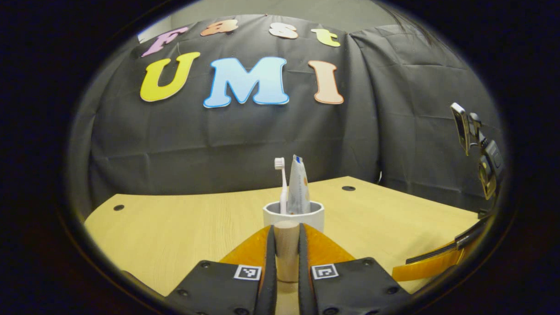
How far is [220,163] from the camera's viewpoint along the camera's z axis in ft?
2.328

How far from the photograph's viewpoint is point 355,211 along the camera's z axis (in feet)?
1.474

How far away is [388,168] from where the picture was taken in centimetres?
88.6

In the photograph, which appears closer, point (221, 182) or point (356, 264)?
point (356, 264)

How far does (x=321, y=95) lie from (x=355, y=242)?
3.005ft

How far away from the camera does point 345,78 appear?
2.918ft

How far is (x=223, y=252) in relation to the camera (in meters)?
0.276

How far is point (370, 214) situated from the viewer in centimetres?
40.6

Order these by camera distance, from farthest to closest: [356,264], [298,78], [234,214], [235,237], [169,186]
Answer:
[298,78]
[169,186]
[234,214]
[235,237]
[356,264]

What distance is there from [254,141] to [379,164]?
0.974 m

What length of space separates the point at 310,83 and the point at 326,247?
0.992m

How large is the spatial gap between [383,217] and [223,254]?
0.501 m

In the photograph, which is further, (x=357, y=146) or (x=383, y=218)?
(x=357, y=146)

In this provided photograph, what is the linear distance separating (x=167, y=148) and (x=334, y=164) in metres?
1.005

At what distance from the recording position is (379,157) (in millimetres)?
1002

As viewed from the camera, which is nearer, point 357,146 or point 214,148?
point 214,148

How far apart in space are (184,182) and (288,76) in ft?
3.048

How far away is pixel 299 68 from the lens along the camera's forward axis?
0.812 metres

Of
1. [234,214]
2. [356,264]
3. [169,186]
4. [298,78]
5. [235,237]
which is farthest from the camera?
[298,78]

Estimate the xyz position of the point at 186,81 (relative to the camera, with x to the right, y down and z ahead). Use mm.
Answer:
(-551, -518, 628)

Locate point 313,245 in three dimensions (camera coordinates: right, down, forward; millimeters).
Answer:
(27, 80, 97)

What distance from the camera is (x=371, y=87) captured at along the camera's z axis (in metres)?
0.932

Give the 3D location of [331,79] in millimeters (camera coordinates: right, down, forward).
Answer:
(365, -634, 870)
